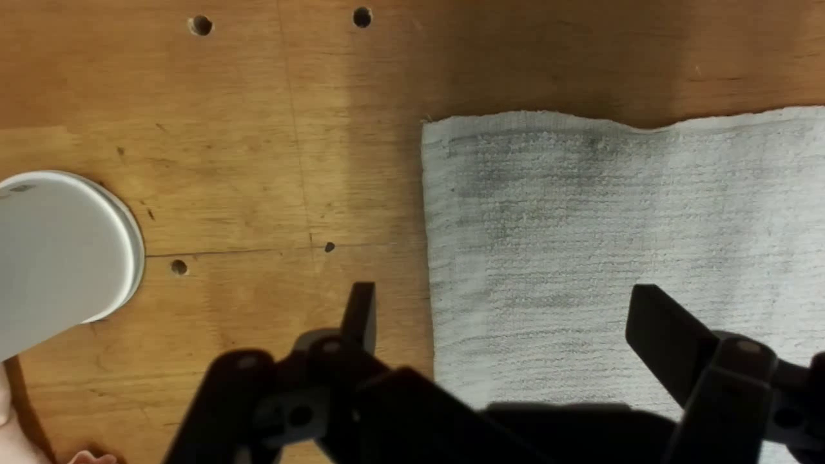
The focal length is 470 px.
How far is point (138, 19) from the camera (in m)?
0.235
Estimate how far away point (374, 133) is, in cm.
24.8
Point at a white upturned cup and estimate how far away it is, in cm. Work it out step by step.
Location: (64, 251)
Edges: (72, 173), (72, 327)
Span in the image = 327 − 173 = 154 px
Real span ≈ 8.1 cm
Distance from the camera = focal length × real span / span in the image = 470 × 8.1 / 154 = 24.7 cm
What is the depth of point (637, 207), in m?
0.254
